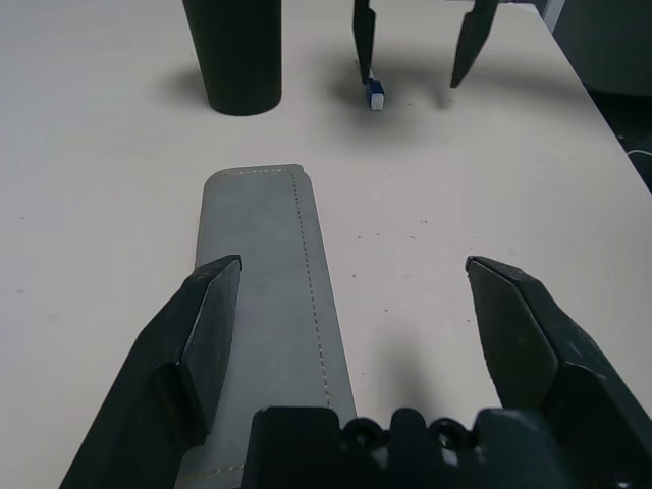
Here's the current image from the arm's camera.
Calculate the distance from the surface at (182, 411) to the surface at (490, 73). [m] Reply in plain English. As the crow flies, the surface at (182, 411) to the surface at (490, 73) is 0.401 m.
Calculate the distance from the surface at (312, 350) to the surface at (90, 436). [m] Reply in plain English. As the crow flies, the surface at (312, 350) to the surface at (90, 436) is 0.084 m.
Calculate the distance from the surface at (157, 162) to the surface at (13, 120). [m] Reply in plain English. As the crow flies, the surface at (157, 162) to the surface at (13, 120) is 0.138 m.
